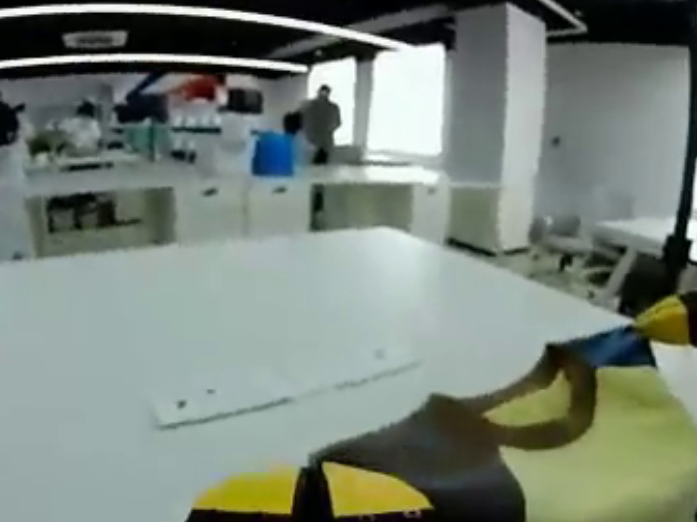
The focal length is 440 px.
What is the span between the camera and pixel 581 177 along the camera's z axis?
4.37 meters

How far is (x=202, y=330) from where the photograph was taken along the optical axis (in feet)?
1.70

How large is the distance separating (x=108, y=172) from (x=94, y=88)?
12.835 feet

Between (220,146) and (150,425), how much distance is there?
7.158ft

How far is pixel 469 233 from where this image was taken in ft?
13.27

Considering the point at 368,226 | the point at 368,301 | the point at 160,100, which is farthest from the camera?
the point at 160,100

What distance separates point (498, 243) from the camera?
3943 millimetres

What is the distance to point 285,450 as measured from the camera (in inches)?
12.81

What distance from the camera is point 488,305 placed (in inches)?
27.31

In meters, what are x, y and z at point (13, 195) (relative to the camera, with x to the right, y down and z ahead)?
(-1.549, -0.329, 1.606)

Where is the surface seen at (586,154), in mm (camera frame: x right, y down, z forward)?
(2660, -1199, 4303)

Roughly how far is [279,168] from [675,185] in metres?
3.90

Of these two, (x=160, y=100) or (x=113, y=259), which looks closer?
(x=113, y=259)

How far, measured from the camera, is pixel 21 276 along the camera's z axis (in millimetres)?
631

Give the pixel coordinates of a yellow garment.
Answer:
(612, 487)

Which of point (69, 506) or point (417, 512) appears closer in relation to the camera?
point (417, 512)

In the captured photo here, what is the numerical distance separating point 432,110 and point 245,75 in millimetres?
2908

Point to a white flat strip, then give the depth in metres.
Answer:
(281, 384), 0.420 metres

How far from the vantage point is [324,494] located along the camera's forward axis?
0.10 m
